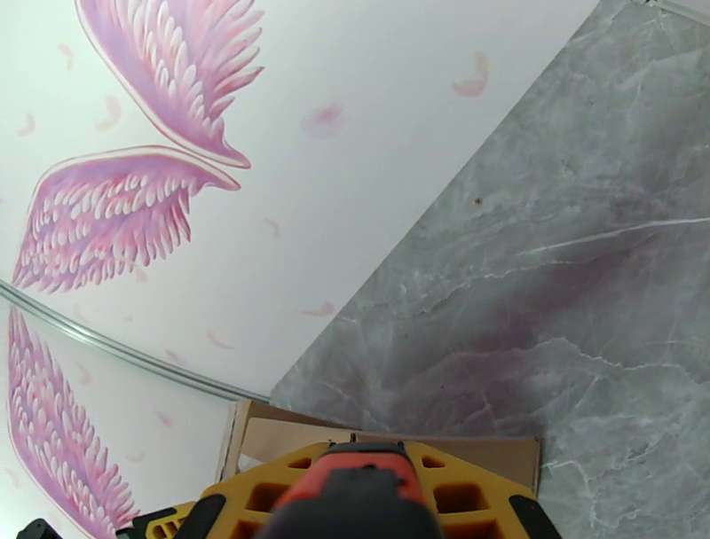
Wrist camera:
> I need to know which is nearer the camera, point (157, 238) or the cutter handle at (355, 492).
cutter handle at (355, 492)
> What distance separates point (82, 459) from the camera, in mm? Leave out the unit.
566
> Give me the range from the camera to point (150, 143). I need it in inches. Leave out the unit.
18.6
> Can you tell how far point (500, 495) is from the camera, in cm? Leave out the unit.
6.1
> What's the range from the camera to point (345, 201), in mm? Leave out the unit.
556
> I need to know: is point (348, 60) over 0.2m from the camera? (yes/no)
yes
